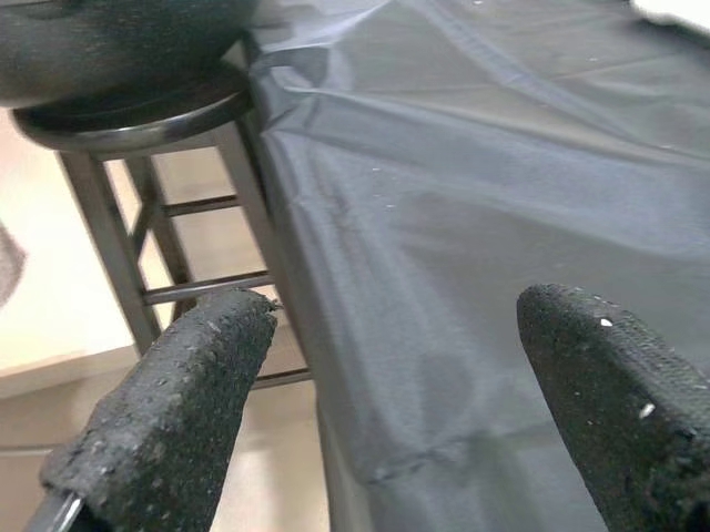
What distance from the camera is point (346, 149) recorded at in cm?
25.5

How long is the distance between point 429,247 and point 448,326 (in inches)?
1.64

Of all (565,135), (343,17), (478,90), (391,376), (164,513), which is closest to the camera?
(164,513)

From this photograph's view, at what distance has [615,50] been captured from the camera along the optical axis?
32.2 centimetres

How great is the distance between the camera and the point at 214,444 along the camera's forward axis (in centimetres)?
7.4

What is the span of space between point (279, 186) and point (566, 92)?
7.21 inches

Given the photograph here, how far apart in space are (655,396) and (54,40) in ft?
1.31

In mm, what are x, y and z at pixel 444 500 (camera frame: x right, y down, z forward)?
(21, 59, 114)

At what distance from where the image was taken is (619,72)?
0.29 m

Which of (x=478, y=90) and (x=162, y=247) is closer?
(x=478, y=90)

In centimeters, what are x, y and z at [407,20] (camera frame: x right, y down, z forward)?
(4.4, -22.7, 41.9)

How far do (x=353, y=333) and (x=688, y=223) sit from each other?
5.52 inches

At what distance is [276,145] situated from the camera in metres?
0.27

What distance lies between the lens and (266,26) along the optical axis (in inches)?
18.26

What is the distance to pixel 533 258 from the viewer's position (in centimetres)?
17.5

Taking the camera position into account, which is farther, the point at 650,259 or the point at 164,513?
the point at 650,259

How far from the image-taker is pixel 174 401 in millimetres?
63

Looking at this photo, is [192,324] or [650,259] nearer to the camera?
[192,324]

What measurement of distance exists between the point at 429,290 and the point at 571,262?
2.16 inches

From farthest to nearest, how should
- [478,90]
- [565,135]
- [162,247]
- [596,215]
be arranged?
[162,247]
[478,90]
[565,135]
[596,215]

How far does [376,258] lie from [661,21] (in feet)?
1.12

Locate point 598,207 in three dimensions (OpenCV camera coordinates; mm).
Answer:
(101, -24, 192)

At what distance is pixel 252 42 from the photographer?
17.25 inches
